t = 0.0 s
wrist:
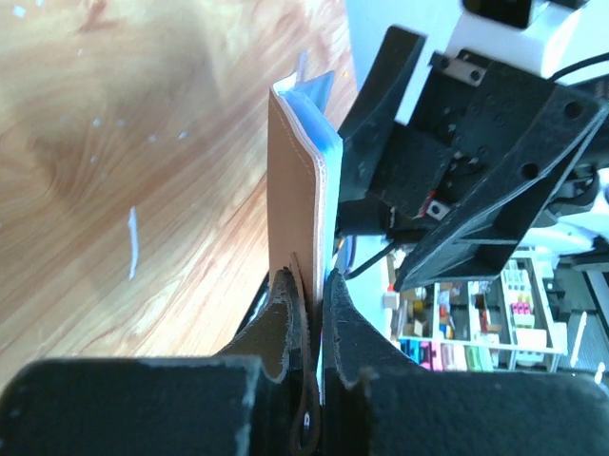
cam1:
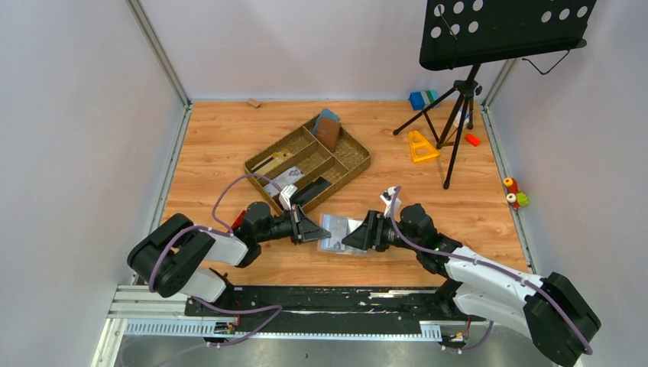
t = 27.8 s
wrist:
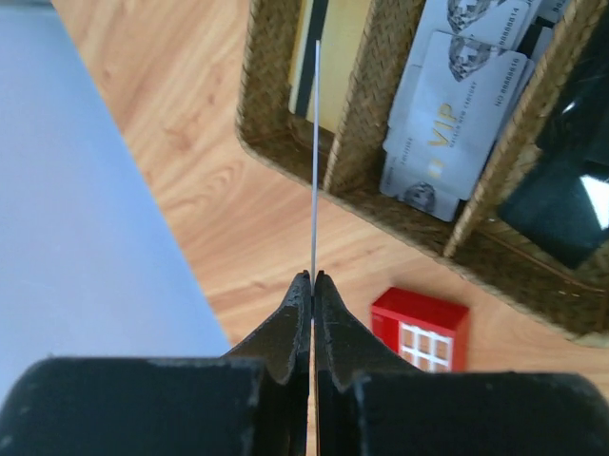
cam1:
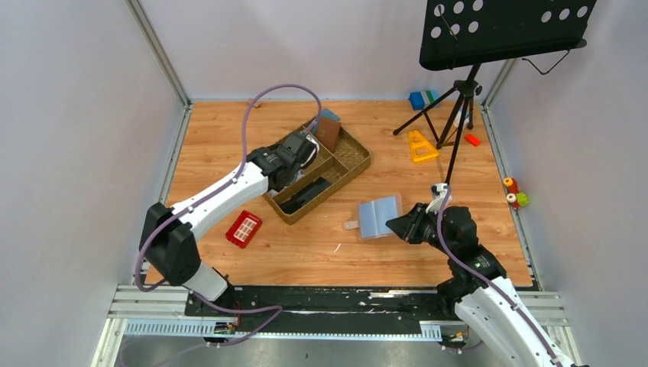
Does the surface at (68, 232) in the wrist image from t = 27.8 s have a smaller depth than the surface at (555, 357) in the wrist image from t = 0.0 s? yes
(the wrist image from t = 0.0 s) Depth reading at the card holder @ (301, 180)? approx. 0.112 m
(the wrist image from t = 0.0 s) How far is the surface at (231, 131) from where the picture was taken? approx. 0.288 m
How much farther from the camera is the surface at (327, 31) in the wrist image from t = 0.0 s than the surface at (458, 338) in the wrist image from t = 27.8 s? 0.240 m
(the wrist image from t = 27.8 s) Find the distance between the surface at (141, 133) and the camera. approx. 0.481 m
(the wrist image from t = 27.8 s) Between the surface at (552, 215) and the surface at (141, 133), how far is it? approx. 0.428 m
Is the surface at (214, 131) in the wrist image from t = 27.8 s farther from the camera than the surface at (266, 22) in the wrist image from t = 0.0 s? yes
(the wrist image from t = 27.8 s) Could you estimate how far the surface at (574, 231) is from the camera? approx. 0.223 m
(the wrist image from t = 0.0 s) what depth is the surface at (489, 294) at approx. 4.597 m
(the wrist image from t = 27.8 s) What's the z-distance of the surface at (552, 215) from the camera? approx. 0.227 m
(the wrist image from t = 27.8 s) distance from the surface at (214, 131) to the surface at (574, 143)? approx. 0.300 m
